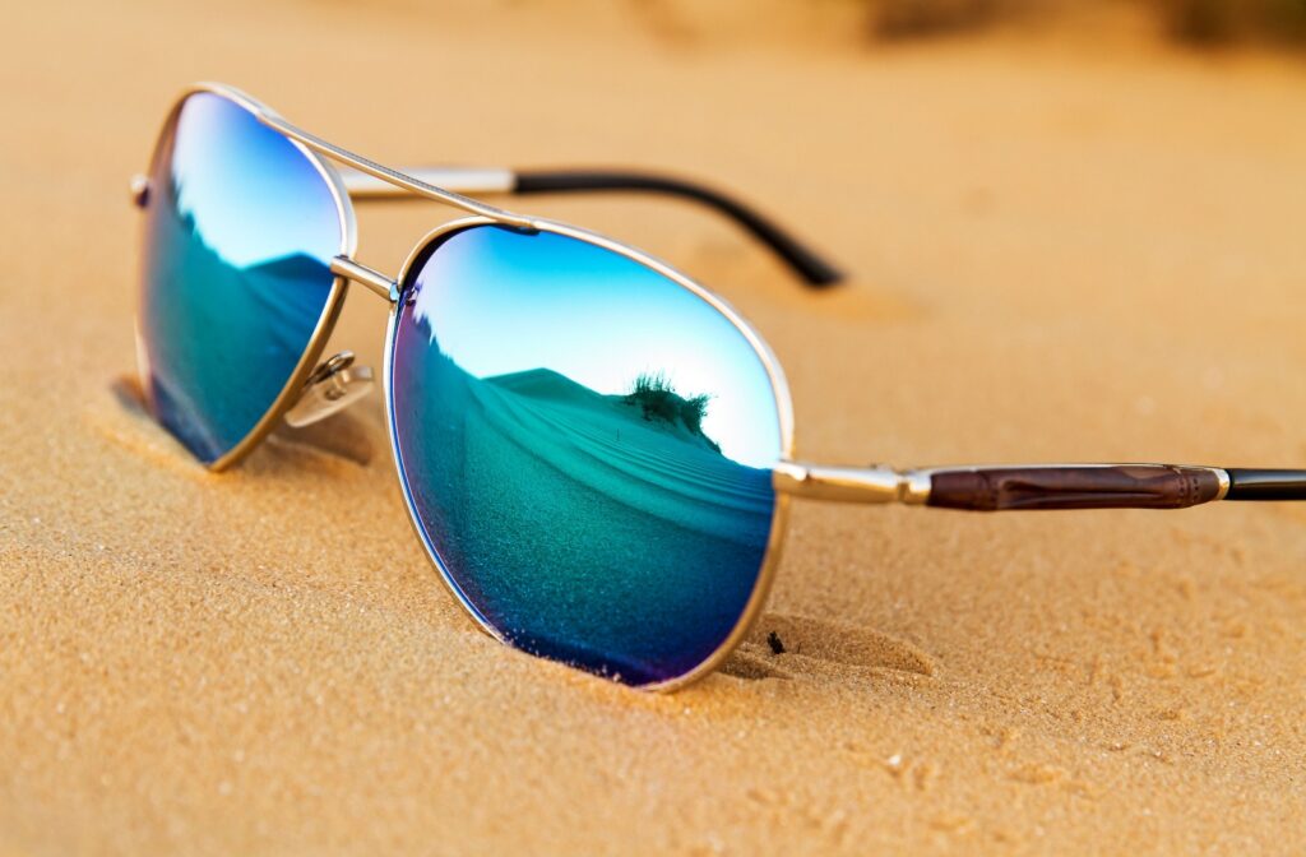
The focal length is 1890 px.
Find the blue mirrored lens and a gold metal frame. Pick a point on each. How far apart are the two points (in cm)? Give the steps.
Blue mirrored lens: pixel (583, 449), depth ≈ 21.2 cm
Gold metal frame: pixel (388, 287), depth ≈ 22.8 cm
Gap in the image plane ≈ 3.1 cm
Depth gap = 22.8 − 21.2 = 1.6 cm
Straight-line distance = √(gap in the image plane² + depth gap²) = √(3.1² + 1.6²) = 3.5 cm
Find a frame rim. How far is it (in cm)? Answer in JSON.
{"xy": [711, 302], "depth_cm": 20.1}
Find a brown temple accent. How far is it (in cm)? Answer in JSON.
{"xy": [1074, 487], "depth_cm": 19.9}
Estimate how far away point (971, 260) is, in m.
0.418
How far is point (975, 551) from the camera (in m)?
0.266
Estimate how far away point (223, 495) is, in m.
0.250
